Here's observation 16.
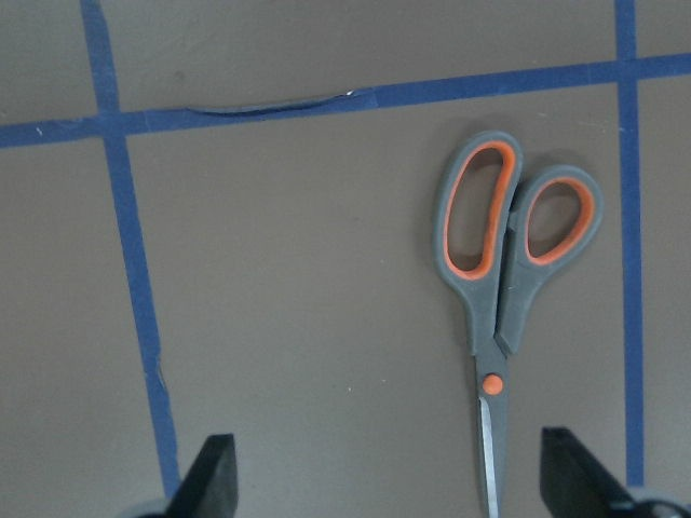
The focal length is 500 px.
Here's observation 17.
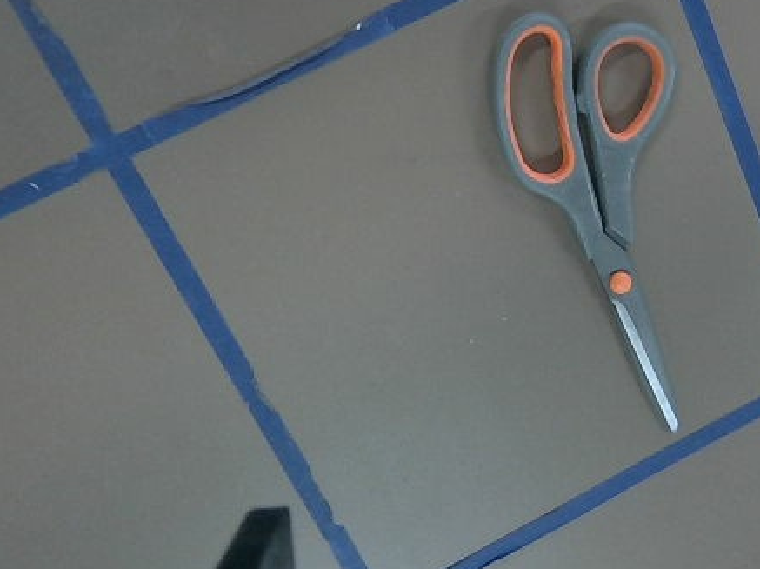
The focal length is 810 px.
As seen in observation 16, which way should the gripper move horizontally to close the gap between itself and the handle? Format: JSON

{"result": "right"}

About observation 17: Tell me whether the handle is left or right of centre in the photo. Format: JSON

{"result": "right"}

